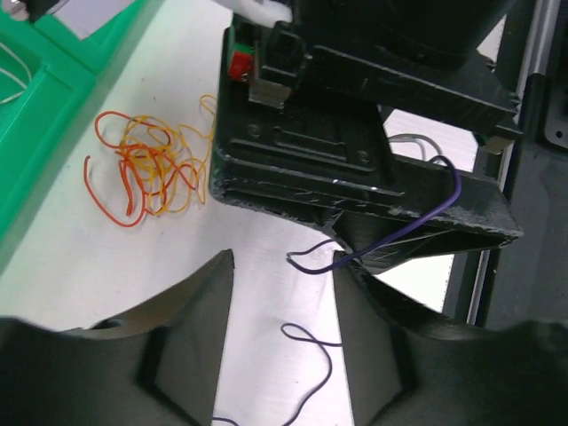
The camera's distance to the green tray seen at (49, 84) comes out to 201 mm.
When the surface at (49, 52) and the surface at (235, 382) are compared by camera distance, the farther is the surface at (235, 382).
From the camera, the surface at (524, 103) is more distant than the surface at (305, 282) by 43 mm.
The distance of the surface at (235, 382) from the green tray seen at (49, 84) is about 225 mm.
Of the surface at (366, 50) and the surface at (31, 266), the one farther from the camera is the surface at (31, 266).
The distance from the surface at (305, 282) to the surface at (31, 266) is 189 mm.
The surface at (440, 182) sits 106 mm from the camera.
